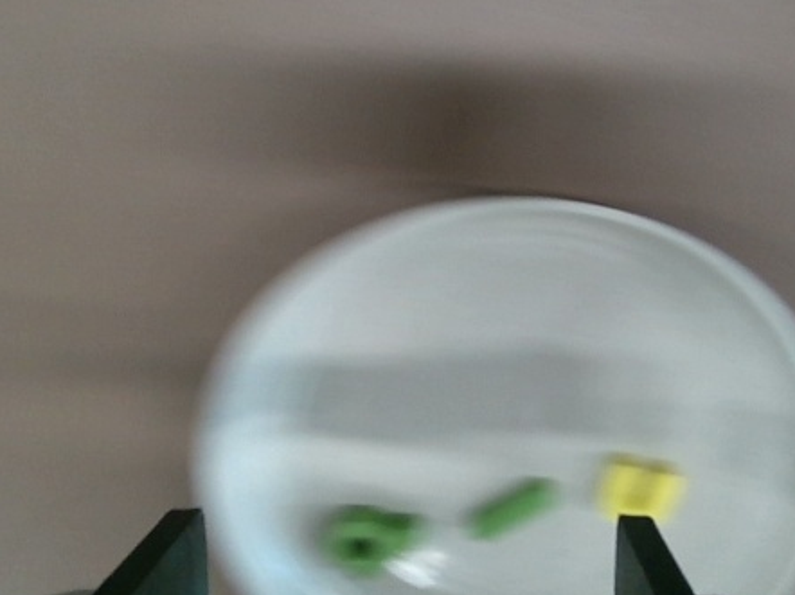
[request] Estimate how much forward motion is left before the fingertips draw even with the plate at 513,265.
[reply] 0.060m
[request] Side offset from my fingertips to the plate at 513,265?
[reply] 0.027m to the right
